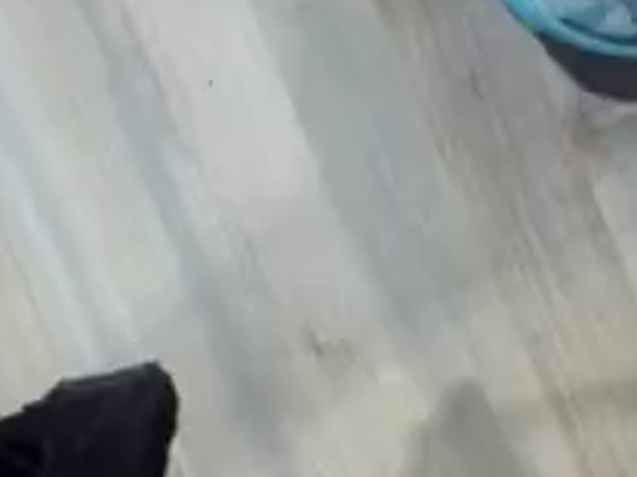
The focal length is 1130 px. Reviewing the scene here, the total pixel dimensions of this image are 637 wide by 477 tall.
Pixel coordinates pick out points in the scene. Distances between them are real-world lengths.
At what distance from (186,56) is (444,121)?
10.8cm

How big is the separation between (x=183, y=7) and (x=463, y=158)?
5.04 inches

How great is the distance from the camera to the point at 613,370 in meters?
0.40

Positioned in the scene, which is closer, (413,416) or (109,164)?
(413,416)

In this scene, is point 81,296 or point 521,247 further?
point 81,296

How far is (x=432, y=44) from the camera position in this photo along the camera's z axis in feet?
1.39

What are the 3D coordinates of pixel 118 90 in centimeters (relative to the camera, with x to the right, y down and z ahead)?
(-7.9, -5.8, 46.3)

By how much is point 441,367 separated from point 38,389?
168 millimetres

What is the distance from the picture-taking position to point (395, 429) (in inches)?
16.63

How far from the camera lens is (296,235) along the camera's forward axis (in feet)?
1.44

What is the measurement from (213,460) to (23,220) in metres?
0.13

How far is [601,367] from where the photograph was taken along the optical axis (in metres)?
0.40

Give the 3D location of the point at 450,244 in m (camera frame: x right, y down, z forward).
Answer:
(0.050, 0.002, 0.419)

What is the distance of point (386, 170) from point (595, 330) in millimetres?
99

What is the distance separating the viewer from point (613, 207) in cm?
40.1

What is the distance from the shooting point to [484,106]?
0.42m

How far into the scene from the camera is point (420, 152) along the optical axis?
1.390 feet

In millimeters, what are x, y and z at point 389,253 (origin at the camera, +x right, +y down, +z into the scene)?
(27, 6, 426)

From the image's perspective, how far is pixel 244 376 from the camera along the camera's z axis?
0.44 metres

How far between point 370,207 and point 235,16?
9.3cm
